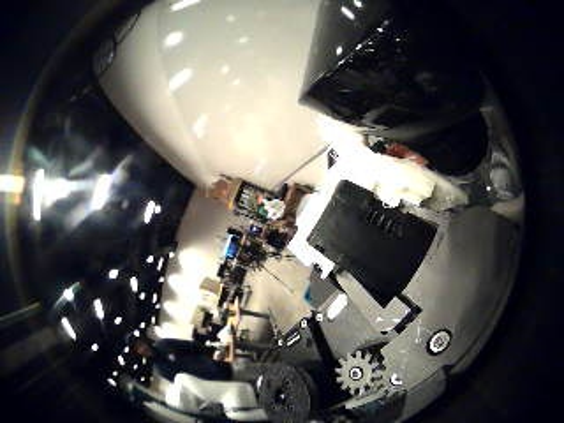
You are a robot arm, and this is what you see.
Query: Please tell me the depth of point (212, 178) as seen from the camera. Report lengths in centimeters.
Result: ~312.9 cm
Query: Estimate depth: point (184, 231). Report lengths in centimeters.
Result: ~516.4 cm
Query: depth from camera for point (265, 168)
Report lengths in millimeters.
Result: ~1558 mm
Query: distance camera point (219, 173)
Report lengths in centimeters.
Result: ~243.3 cm
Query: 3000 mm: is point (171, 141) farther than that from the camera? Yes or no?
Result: no
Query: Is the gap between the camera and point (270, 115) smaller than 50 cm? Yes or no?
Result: no
